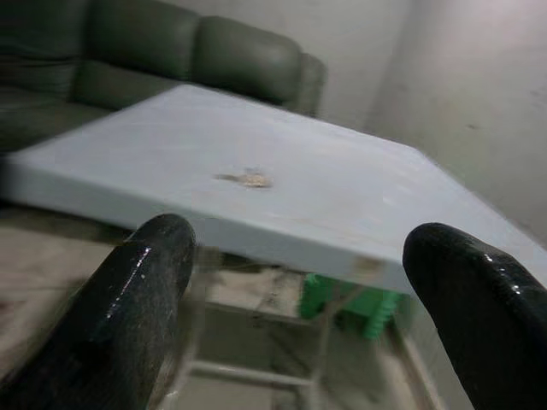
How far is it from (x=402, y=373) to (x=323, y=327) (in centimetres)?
48.9

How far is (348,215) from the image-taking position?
0.463m

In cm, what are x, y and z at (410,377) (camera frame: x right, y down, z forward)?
(42.8, 55.7, 112.7)

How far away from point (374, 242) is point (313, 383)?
60.8 centimetres

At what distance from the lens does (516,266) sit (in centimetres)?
7.1

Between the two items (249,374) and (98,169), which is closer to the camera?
(98,169)

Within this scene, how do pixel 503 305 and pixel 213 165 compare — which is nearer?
pixel 503 305

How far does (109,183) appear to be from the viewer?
1.181ft

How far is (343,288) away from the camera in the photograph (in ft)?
2.946

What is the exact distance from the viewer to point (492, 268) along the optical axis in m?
0.071

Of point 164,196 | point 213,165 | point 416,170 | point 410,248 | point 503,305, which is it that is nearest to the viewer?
point 503,305

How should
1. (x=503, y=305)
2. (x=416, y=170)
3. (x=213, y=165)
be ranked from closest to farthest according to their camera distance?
(x=503, y=305) < (x=213, y=165) < (x=416, y=170)

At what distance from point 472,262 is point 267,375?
93.2 cm

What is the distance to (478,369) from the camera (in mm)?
72

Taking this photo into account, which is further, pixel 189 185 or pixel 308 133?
pixel 308 133

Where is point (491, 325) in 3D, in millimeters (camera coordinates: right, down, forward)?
(41, 23, 68)

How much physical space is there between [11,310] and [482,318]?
122.6cm

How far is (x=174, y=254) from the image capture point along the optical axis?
85 mm

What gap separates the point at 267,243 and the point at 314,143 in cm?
45.9

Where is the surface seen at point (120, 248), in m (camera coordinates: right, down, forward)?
(-0.034, 0.009, 0.075)

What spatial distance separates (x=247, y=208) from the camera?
0.399 m

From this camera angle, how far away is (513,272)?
0.069m

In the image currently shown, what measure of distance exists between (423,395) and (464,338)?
46.39 inches
